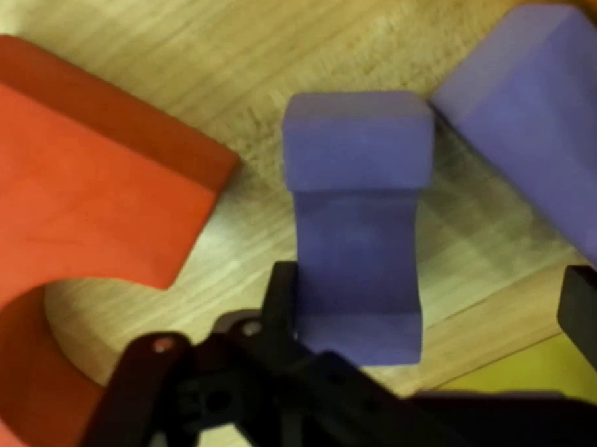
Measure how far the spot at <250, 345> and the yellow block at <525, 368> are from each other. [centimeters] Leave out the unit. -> 11.7
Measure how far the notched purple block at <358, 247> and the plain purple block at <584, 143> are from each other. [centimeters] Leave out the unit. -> 6.6
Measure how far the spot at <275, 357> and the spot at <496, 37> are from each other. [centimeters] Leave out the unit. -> 10.0
